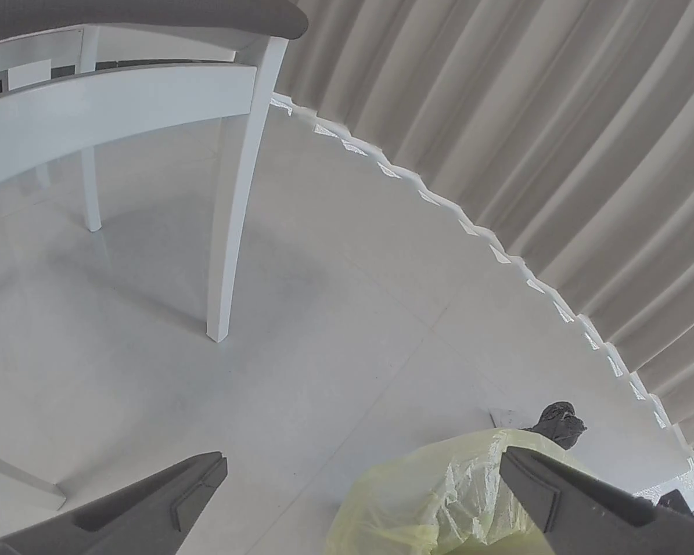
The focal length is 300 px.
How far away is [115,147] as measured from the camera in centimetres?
73.3

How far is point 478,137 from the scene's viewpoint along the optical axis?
42.90 inches

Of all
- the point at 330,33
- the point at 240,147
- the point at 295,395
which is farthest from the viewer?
the point at 330,33

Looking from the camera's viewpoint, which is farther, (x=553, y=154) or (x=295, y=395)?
(x=553, y=154)

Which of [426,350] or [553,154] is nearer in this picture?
[426,350]

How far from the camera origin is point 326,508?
0.343 meters

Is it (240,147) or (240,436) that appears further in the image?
(240,436)

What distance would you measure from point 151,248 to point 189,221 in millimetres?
120

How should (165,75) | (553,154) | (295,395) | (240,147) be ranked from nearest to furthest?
(165,75) → (240,147) → (295,395) → (553,154)

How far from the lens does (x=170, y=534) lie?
0.056 m

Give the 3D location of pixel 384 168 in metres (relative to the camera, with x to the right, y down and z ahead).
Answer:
(0.168, -0.494, 1.331)

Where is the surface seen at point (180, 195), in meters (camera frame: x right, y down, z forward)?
(-0.411, -0.208, 0.686)

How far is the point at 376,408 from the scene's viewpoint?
485 mm

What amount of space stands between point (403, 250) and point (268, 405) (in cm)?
60.6

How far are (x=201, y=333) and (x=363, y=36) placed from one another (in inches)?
55.59

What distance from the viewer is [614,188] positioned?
0.825 meters

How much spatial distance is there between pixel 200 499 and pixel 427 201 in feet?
4.258

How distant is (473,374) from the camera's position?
2.057 ft

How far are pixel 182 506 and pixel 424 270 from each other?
0.833m

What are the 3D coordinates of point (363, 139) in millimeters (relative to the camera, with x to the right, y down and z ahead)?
(74, -661, 1381)

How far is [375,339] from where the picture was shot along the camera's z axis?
59.7cm

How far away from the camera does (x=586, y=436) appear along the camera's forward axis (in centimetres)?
62.3

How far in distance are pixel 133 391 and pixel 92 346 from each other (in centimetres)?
10.4
